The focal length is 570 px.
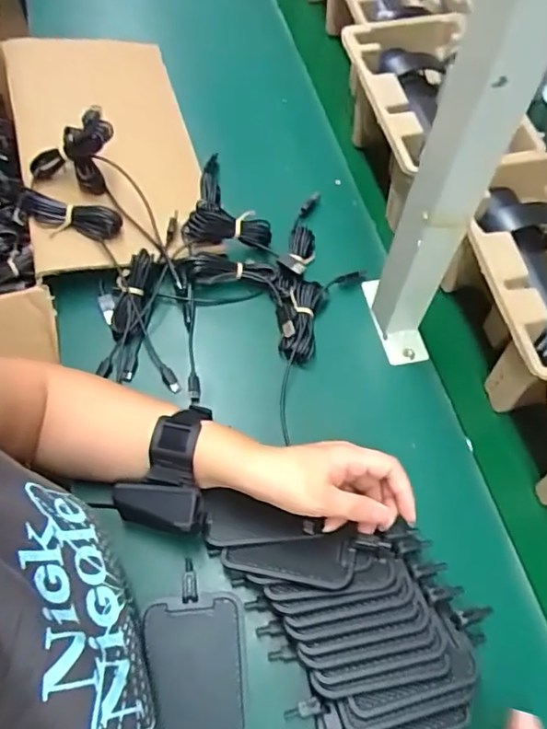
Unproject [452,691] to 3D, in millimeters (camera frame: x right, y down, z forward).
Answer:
(125, 228, 397)

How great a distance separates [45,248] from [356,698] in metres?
0.47

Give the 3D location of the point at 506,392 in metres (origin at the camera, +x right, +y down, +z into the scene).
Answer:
(0.212, 0.026, 0.519)

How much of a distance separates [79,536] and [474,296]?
17.65 inches

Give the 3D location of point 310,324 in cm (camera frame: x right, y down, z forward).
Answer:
(3.6, -3.9, 55.8)

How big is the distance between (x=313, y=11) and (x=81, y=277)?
0.59 metres

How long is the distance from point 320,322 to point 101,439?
0.24 m

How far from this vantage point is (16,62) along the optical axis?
2.369 ft

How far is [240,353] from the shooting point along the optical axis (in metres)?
0.56

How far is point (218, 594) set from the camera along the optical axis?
0.45m

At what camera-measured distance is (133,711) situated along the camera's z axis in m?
0.30

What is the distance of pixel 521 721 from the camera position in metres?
0.35

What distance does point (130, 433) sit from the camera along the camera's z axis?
46.5cm

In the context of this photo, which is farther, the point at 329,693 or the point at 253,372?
the point at 253,372

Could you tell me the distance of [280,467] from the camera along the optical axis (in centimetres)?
42.6

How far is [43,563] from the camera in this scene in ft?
1.01

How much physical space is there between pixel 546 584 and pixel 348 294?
12.57 inches

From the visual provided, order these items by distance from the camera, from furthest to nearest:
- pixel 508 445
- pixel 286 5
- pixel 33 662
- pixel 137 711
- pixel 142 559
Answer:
pixel 286 5 → pixel 508 445 → pixel 142 559 → pixel 137 711 → pixel 33 662

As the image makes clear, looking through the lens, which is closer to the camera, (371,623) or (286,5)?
(371,623)

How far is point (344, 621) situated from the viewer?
0.41m

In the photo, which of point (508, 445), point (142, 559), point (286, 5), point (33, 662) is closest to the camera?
point (33, 662)

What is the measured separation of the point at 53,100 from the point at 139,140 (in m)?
0.12

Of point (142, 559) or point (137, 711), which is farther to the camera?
point (142, 559)
